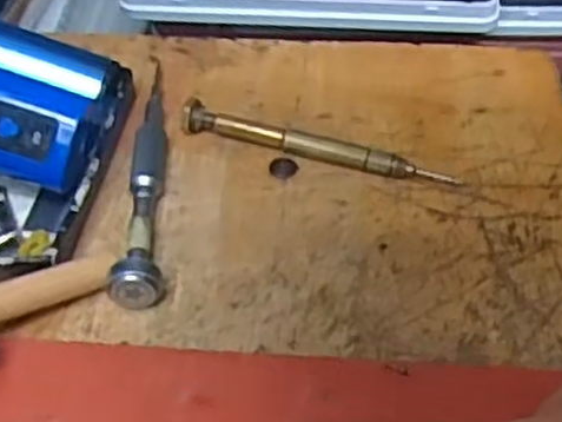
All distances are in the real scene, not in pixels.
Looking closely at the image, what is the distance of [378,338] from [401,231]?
46 mm

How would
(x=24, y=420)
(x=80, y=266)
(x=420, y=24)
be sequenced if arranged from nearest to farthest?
(x=24, y=420) < (x=80, y=266) < (x=420, y=24)

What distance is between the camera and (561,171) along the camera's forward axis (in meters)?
0.32

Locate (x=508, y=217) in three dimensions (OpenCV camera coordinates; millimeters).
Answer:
(83, 2, 308)

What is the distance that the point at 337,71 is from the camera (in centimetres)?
36.7

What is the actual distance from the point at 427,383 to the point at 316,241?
69mm

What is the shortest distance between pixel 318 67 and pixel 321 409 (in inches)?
6.56

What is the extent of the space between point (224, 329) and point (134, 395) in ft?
0.12

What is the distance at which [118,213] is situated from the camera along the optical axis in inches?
12.21

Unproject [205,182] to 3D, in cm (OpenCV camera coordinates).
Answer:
(-2.8, -1.1, 32.1)

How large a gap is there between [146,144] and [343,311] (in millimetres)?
100

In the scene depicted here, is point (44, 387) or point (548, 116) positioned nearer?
point (44, 387)

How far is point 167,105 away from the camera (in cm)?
35.0

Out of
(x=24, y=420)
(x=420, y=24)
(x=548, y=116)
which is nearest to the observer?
(x=24, y=420)

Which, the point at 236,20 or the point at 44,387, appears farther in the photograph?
the point at 236,20

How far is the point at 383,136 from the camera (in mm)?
337

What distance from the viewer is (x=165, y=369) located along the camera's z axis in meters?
0.26

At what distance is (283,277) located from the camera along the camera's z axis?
291 millimetres

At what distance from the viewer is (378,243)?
30.1 cm

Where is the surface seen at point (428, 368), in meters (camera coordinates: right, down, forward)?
(0.045, 0.048, 0.260)

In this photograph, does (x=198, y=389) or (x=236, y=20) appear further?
(x=236, y=20)

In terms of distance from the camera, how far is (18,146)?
0.936ft

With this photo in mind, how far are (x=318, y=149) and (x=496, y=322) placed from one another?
0.314 ft
